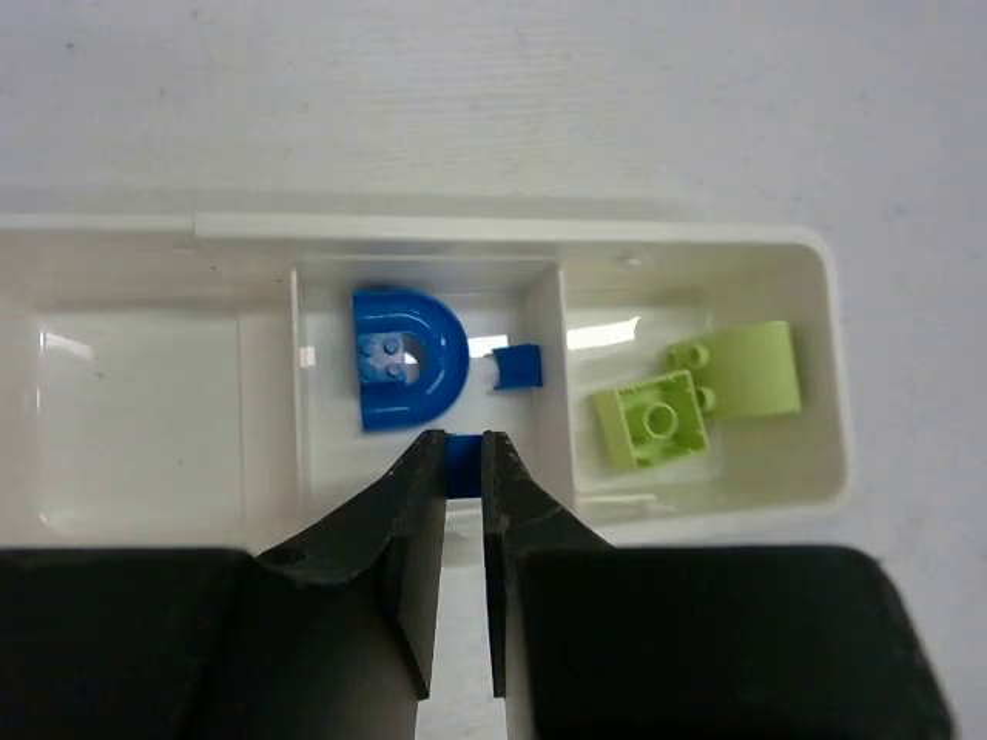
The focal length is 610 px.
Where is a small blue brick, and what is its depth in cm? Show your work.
Position in the image: (463, 460)
Opposite edges: (464, 435), (464, 498)
Size in the image = 498 - 435 = 63 px
Actual size ≈ 1.5 cm
Distance from the camera = focal length · actual size / size in the image = 610 · 1.5 / 63 = 14.5 cm
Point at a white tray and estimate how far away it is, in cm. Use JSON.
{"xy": [509, 227], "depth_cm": 17.9}
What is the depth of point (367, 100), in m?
0.24
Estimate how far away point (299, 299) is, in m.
0.20
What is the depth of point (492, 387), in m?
0.23
